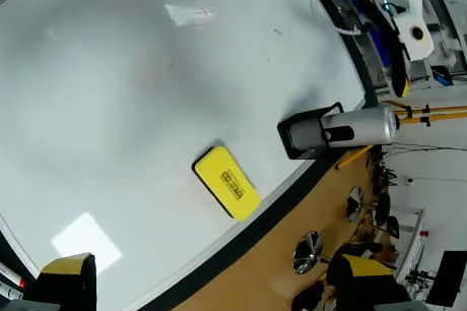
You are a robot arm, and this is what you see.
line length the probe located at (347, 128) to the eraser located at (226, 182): 18.2 cm.
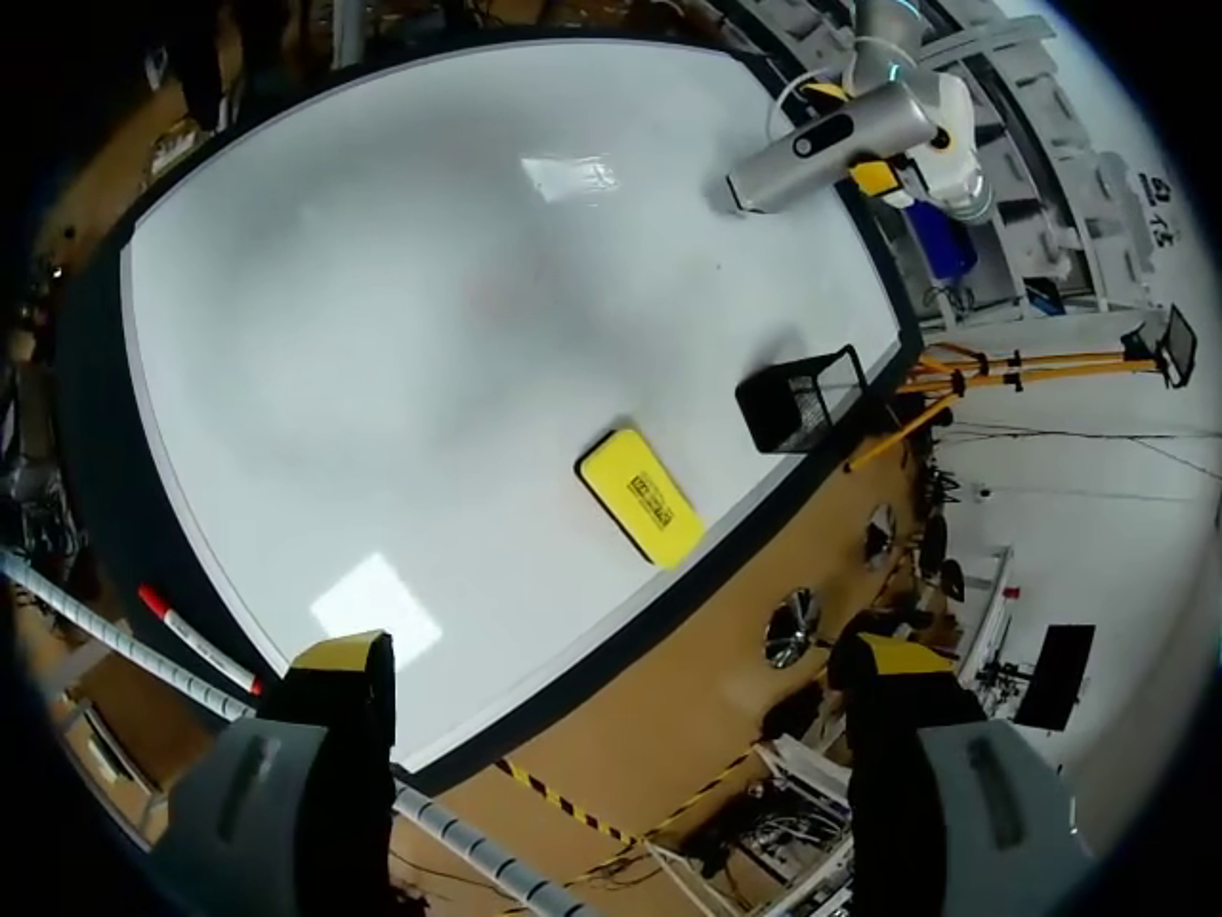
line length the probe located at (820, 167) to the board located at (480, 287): 26.9 cm.
